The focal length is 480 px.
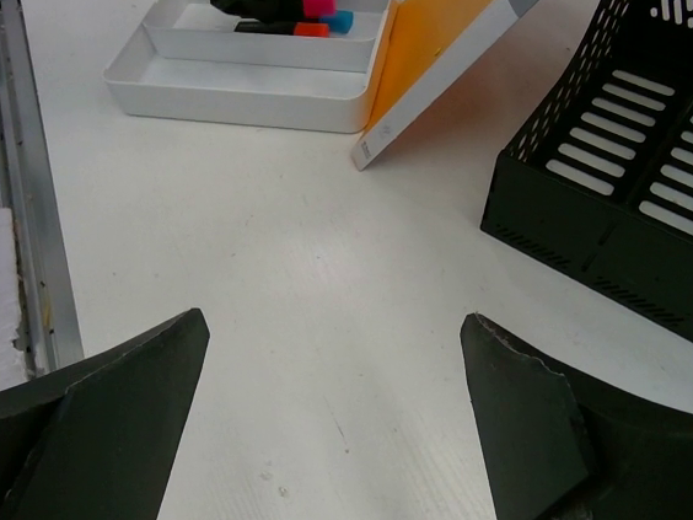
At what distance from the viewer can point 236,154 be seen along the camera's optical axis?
1.527 feet

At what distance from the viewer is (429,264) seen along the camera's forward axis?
382 mm

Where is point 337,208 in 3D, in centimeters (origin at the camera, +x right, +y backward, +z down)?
(-0.8, -42.0, -4.5)

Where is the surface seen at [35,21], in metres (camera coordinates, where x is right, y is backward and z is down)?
(-0.398, -0.622, -0.305)

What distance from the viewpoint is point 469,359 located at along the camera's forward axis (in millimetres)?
142

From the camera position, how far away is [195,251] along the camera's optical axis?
410mm

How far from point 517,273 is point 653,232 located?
104mm

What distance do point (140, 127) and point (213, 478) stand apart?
35.9 centimetres

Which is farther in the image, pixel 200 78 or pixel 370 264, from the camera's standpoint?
pixel 200 78

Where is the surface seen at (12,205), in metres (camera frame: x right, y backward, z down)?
(-0.324, -0.469, -0.052)

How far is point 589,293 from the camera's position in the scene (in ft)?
1.168

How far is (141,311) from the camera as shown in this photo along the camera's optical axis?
0.384 metres

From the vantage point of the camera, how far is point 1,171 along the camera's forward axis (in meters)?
0.493

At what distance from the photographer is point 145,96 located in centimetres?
47.9

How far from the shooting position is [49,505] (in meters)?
0.074

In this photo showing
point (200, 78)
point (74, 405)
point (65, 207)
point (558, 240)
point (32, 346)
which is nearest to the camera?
point (74, 405)

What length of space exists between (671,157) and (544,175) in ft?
0.617

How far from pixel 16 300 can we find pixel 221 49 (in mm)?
320

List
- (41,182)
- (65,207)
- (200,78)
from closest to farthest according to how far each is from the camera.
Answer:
(65,207)
(41,182)
(200,78)

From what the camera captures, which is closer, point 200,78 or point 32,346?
point 32,346

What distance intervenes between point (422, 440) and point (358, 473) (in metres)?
0.047

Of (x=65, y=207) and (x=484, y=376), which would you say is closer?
(x=484, y=376)

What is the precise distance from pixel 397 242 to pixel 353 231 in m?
0.039
